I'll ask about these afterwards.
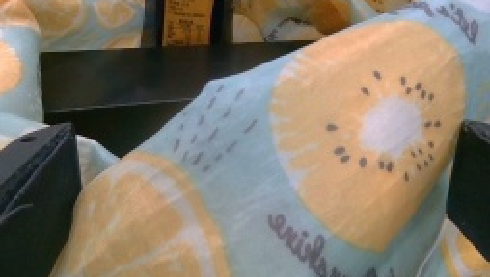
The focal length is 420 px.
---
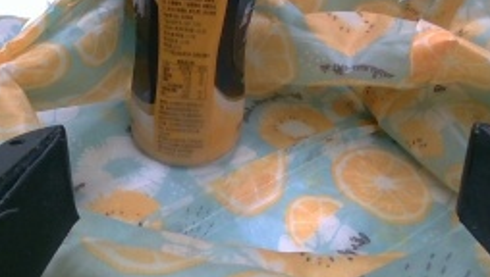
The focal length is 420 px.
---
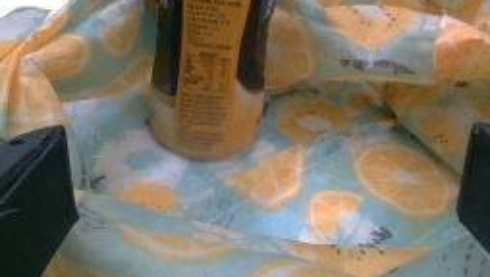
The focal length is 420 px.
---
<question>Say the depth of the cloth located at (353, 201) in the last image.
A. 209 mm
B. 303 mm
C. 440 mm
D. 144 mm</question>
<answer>A</answer>
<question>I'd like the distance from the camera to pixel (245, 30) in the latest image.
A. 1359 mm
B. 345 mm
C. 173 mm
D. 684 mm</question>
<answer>C</answer>
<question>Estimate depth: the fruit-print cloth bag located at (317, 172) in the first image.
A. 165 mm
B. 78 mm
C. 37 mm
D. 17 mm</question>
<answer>B</answer>
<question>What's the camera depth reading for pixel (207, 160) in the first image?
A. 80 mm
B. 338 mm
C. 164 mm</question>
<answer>A</answer>
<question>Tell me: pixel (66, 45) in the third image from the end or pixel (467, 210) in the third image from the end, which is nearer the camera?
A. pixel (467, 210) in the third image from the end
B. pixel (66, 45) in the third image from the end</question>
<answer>A</answer>
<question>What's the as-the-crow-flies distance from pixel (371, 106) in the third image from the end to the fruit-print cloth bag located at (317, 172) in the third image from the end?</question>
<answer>18 mm.</answer>
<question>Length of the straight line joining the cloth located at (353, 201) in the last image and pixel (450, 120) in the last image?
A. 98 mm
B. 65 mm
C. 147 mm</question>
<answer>B</answer>
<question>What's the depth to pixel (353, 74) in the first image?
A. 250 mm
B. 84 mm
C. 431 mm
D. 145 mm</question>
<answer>B</answer>
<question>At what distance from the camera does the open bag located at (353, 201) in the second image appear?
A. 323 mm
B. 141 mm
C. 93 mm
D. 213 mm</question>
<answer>D</answer>
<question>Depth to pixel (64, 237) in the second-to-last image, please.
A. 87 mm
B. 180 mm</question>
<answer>A</answer>
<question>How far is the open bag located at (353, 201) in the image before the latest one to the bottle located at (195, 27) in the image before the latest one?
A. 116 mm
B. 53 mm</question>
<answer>A</answer>
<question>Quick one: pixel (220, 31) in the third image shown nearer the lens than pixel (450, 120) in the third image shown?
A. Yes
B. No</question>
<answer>A</answer>
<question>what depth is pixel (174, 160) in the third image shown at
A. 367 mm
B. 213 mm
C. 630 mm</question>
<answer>B</answer>
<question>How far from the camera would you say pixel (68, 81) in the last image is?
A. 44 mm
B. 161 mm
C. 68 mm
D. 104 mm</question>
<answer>B</answer>
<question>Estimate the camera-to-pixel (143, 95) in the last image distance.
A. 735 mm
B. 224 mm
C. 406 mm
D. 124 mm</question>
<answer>B</answer>
